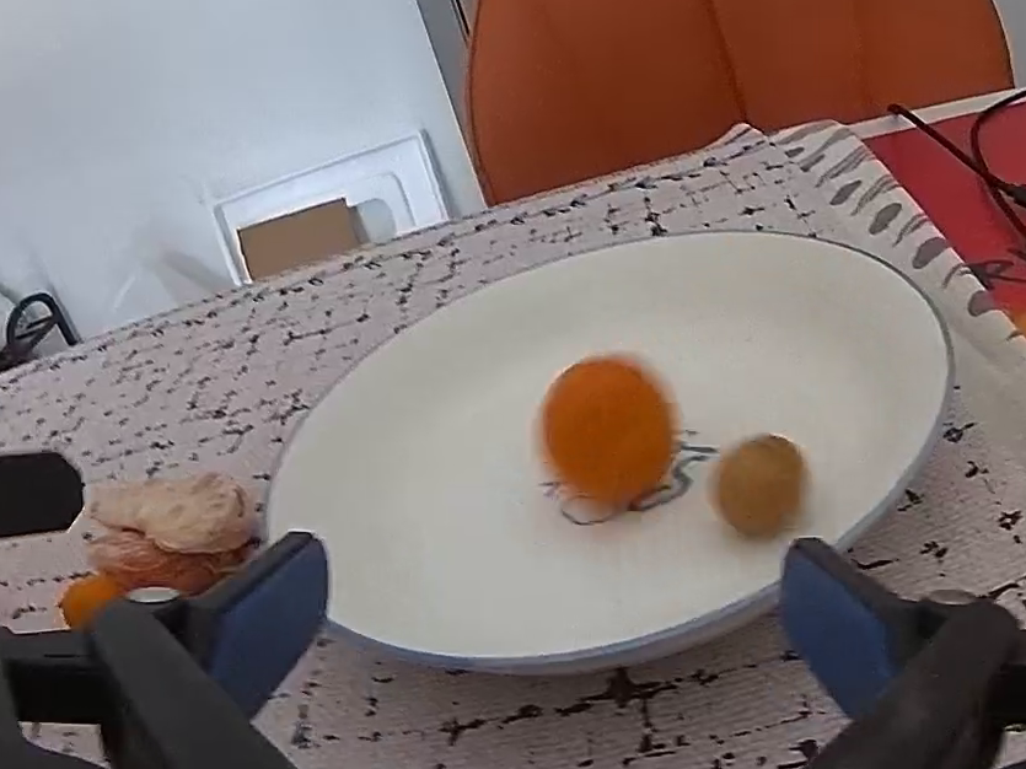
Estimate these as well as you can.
[request] Looking at the small orange at column 608, row 413, how wide is it? (Unit: cm) Round it. Leave out the unit.
[reply] 4
[request] Planning a pinch grasp: is the small brown round fruit at column 758, row 474 narrower than the 5 centimeters finger gap? Write 1 for yes and 0 for no.
[reply] 1
[request] Depth check: which is nearer the camera, the white plate or the small brown round fruit at column 758, row 474?
[reply] small brown round fruit
[request] If I'm looking through this camera, how far away is the small orange at column 608, row 413? (Unit: cm) Round it. Leave out the unit.
[reply] 26
